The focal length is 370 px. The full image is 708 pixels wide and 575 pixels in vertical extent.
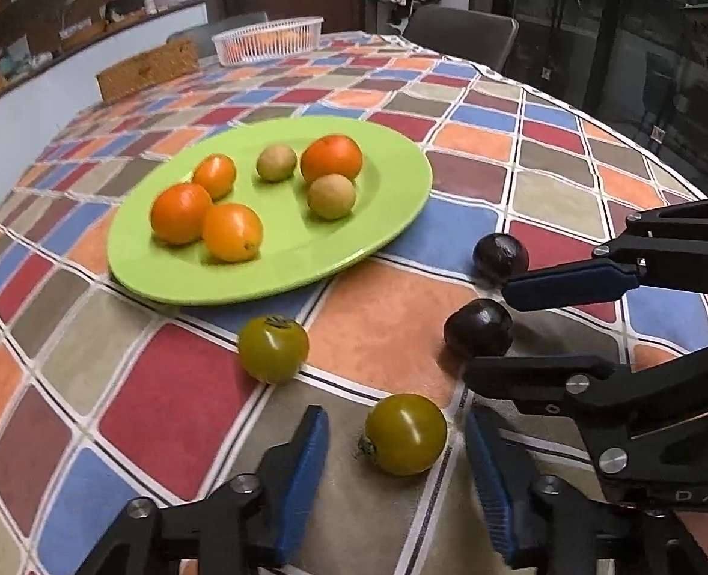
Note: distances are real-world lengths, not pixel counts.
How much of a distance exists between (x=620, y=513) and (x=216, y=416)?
0.467ft

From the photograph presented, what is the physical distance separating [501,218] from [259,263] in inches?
5.79

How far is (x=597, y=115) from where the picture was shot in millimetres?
1105

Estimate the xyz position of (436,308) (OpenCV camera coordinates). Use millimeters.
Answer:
(38, 10, 168)

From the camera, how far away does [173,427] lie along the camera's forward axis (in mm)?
133

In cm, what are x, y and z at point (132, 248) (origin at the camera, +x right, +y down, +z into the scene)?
(-13.5, -2.6, 19.5)

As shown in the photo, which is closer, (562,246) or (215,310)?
(215,310)

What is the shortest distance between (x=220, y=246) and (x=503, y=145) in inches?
10.14

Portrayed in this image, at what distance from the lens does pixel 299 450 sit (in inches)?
3.61

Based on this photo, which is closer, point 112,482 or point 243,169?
point 112,482

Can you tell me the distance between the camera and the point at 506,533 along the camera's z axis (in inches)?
2.29

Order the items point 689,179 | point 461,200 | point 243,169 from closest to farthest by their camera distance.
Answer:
point 461,200 → point 243,169 → point 689,179

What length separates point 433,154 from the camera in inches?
11.08

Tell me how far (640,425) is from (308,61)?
28.95 inches

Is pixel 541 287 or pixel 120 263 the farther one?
pixel 120 263

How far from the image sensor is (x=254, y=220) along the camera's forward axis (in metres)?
0.184

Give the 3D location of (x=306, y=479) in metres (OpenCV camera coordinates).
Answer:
(-0.014, 0.050, 0.087)

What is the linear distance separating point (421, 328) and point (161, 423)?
0.122m

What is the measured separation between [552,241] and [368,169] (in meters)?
0.131

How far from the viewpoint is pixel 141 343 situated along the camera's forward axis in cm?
16.5

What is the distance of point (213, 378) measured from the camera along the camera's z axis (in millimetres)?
150

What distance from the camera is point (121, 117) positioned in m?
0.530

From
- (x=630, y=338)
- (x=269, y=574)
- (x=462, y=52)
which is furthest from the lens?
(x=462, y=52)
